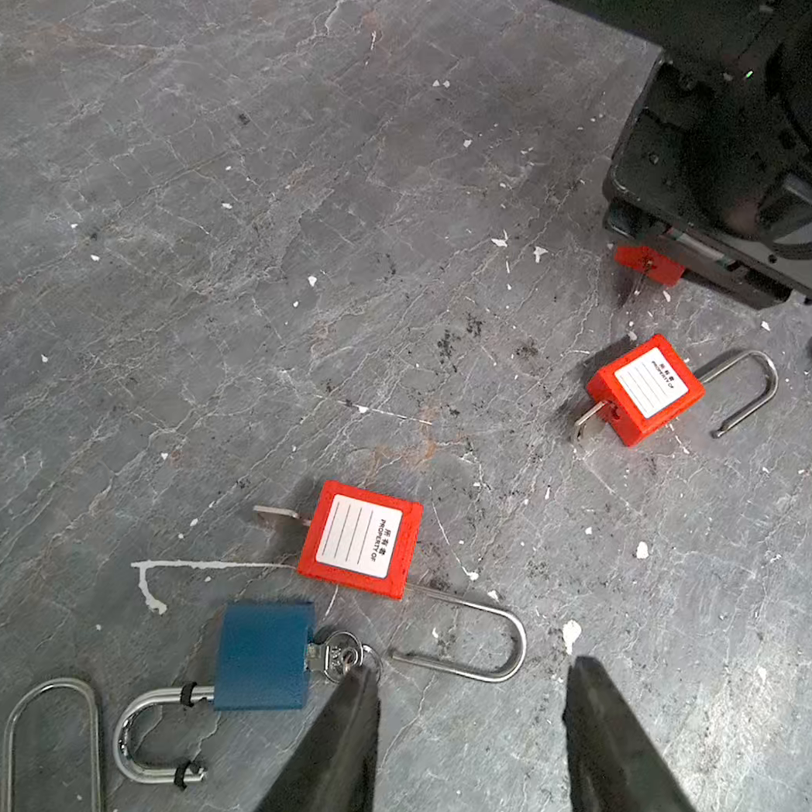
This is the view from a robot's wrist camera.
To push the blue padlock seen at (263, 659) toward the gripper, which side of it should your hand go on, left or right, as seen from the camera?

left

After a horizontal flip of the image, would the key seen at (633, 289) sit on the right side of the blue padlock seen at (263, 659)?

no

Were both items moved onto the same ray from the camera without changing their distances, which would be the occluded one, the key seen at (633, 289) or the blue padlock seen at (263, 659)?

the key

